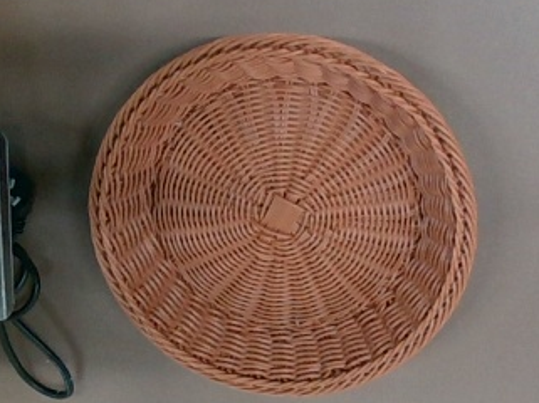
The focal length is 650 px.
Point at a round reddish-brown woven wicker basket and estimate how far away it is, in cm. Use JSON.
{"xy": [284, 205], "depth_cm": 52.3}
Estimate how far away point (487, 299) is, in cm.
55.5
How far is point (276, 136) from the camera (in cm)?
50.5
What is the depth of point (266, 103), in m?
0.50
